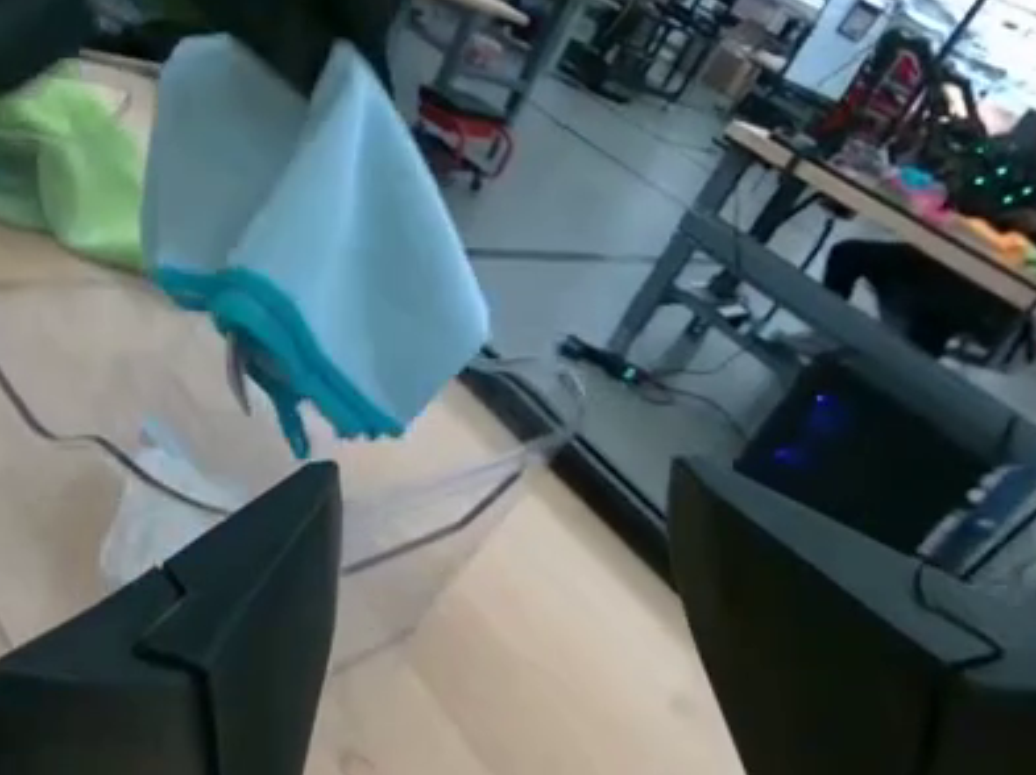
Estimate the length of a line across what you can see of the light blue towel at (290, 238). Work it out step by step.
True size ≈ 8.8 cm
Edge pixels: (176, 299), (425, 168)
Size in the image = √((425 - 176)² + (299 - 168)²) = 281 px
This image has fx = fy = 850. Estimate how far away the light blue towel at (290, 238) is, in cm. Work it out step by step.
Depth = focal length × true size / size in the image = 850 × 8.8 / 281 = 26.6 cm
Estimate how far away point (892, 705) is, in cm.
6.3
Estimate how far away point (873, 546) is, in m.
0.078
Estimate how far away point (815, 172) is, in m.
2.372
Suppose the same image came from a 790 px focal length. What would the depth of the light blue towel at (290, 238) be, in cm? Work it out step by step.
Depth = focal length × true size / size in the image = 790 × 8.8 / 281 = 24.7 cm
